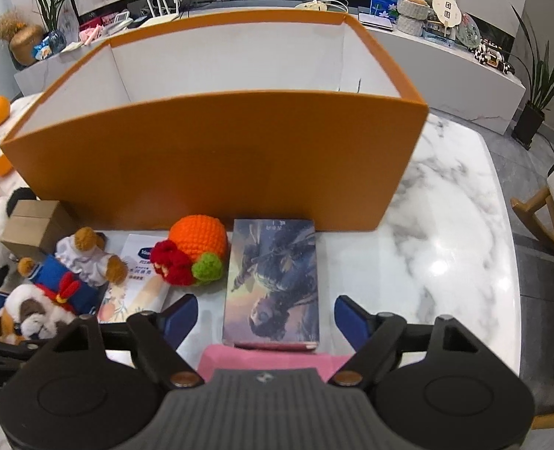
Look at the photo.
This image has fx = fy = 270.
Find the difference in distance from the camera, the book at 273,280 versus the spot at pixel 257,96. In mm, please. 41
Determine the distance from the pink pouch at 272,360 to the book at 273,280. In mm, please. 47
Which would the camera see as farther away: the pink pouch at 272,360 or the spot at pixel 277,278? spot at pixel 277,278
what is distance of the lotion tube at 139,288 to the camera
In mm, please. 169
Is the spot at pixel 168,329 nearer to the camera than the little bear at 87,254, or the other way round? spot at pixel 168,329
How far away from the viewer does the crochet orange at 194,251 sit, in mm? 160
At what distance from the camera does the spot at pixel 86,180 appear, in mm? 151
